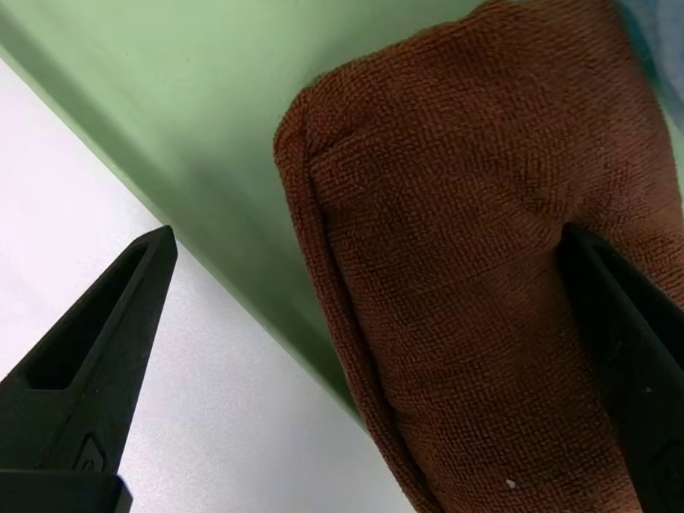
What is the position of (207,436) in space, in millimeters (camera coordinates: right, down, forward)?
(-46, 61, 161)

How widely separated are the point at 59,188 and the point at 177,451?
0.096 meters

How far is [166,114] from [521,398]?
124mm

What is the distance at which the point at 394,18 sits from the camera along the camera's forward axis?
0.138m

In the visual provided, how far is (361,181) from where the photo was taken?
103 millimetres

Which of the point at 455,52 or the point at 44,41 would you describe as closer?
the point at 455,52

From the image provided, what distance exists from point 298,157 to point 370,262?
2.8cm

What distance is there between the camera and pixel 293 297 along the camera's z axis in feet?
0.499

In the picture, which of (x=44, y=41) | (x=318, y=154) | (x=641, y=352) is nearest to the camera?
(x=641, y=352)

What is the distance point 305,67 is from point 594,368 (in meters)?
0.108

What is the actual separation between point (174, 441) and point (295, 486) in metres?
0.044

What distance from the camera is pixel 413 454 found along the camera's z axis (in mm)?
120

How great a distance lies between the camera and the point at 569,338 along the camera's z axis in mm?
112

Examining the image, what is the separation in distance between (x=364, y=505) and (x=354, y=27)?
0.152m

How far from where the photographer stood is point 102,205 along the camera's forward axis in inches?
5.96

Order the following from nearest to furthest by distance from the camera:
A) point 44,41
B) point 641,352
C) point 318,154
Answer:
1. point 641,352
2. point 318,154
3. point 44,41

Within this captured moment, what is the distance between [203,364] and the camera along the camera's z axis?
15.8cm

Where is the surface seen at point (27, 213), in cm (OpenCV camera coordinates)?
(-10.2, -1.4, 15.2)

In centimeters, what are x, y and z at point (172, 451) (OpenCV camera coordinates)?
(-5.8, 6.7, 16.3)

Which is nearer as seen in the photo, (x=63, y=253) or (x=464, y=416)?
(x=464, y=416)

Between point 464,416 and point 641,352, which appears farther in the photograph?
point 464,416

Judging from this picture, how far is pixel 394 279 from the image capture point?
0.106 meters

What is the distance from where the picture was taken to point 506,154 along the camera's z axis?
102 millimetres
